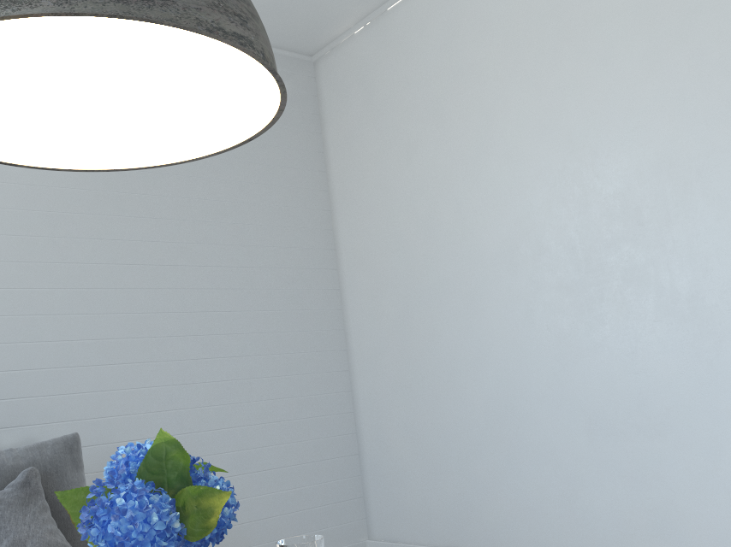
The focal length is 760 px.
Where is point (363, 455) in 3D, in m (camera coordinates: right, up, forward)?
(-0.02, -1.28, 5.27)

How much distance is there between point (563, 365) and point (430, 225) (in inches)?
50.5

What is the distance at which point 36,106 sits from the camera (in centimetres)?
142

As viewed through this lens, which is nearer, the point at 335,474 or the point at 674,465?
the point at 674,465

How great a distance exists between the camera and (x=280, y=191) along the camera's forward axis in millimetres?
5346

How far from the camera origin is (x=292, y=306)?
5213 mm

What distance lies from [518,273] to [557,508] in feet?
4.23

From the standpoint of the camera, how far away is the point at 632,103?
3.74 meters

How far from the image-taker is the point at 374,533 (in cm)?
517

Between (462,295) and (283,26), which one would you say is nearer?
(462,295)

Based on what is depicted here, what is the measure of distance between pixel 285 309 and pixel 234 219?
70cm

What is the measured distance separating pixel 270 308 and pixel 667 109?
108 inches

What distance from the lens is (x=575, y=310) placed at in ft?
13.0

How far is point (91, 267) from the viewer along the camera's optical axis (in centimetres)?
438

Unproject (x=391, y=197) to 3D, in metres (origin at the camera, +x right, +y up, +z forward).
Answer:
(0.17, 0.50, 5.09)

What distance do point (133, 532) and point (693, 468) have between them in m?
3.10

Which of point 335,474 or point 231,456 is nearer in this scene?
point 231,456

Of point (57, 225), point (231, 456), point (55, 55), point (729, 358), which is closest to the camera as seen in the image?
point (55, 55)

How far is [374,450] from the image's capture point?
518 centimetres

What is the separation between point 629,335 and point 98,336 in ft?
9.47

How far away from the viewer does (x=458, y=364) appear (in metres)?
4.59

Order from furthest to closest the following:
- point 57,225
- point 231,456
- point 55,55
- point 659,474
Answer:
point 231,456 > point 57,225 > point 659,474 > point 55,55

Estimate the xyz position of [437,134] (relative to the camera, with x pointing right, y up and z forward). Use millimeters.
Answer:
(449, 864, 4760)
